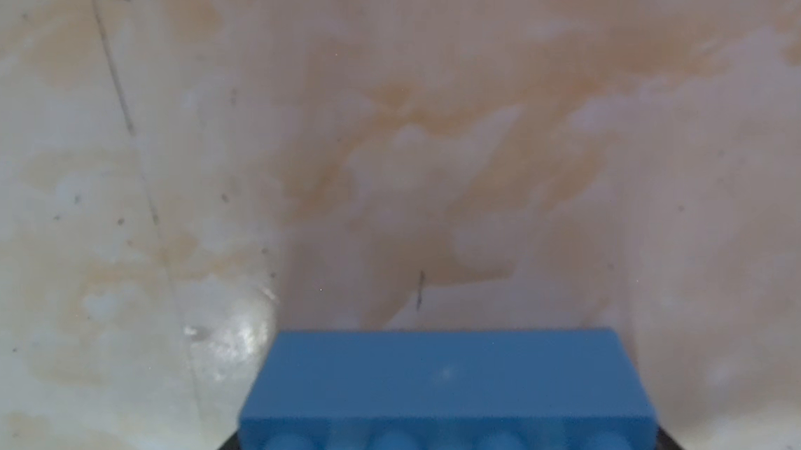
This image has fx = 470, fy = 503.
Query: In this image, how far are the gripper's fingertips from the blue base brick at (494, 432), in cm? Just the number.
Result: 2.8
